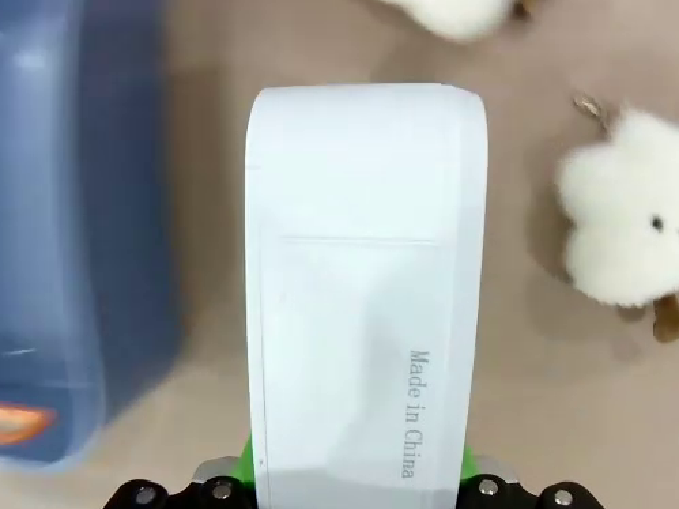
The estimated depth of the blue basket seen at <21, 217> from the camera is 24 centimeters.
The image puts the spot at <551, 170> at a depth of 21 centimeters.
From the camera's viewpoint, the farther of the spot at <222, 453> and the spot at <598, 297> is the spot at <222, 453>.
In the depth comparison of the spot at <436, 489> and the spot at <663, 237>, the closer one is the spot at <436, 489>.
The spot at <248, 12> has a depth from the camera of 22 centimeters.
